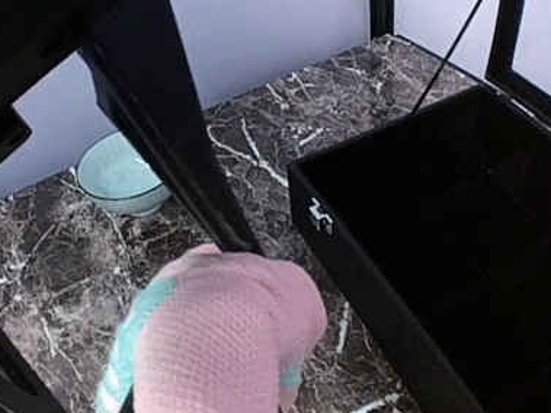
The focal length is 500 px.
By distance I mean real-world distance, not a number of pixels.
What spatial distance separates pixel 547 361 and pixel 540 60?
11.34 inches

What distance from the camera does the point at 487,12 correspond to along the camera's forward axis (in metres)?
0.587

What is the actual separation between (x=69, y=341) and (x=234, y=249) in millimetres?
350

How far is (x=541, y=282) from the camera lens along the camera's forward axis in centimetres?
35.3

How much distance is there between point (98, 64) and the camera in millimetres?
95

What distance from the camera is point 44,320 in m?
0.419

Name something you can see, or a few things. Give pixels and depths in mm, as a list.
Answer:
- black box (374,298): 362 mm

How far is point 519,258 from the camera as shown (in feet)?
1.196

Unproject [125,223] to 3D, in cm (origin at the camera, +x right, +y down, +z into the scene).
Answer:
(-15.5, 1.9, 50.3)

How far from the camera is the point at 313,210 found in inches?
15.62

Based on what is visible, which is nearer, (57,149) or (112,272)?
(112,272)

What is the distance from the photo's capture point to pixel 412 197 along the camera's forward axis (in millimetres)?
452

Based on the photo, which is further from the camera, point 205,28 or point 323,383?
point 205,28

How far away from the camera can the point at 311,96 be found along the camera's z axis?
2.076 feet

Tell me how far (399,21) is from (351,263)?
0.524m

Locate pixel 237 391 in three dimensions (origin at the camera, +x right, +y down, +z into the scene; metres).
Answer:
(-0.005, 0.028, 0.072)

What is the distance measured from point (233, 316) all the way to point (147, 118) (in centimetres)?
4.5

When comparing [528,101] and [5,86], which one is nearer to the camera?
[5,86]
